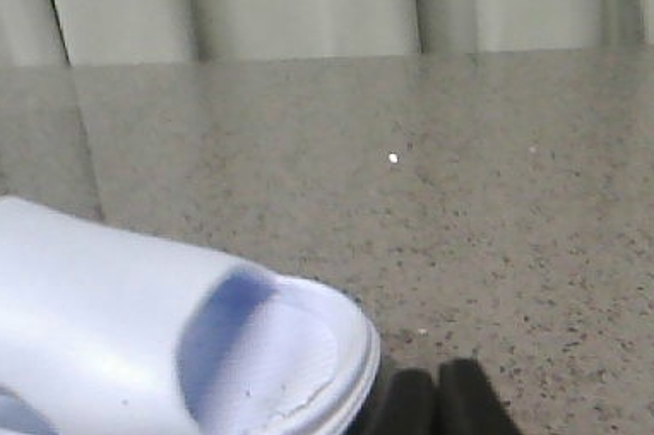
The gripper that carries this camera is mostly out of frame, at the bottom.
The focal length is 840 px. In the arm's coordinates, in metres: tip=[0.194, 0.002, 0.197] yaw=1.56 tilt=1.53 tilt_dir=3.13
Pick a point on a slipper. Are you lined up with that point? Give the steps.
Slipper: pixel (91, 379)
Where the gripper would land if lowered vertically: below the picture
Error right in the picture ≈ -0.088 m
Error up in the picture ≈ 0.081 m
Picture right, in the arm's axes = (cos(yaw), sin(yaw)) = (cos(1.56), sin(1.56)) = (0.011, 1.000)
Picture up, in the arm's axes = (-sin(yaw), cos(yaw)) = (-1.000, 0.011)
Move = error right · picture right + error up · picture up = -0.088 · (0.011, 1.000) + 0.081 · (-1.000, 0.011) = (-0.082, -0.087) m
New position = tip + move = (0.194, 0.002) + (-0.082, -0.087) = (0.112, -0.085) m
Length of the move = √((-0.082)² + (-0.087)²) = 0.120 m
Lined up (within 0.02 m)? 0.120 ≥ 0.02, so no
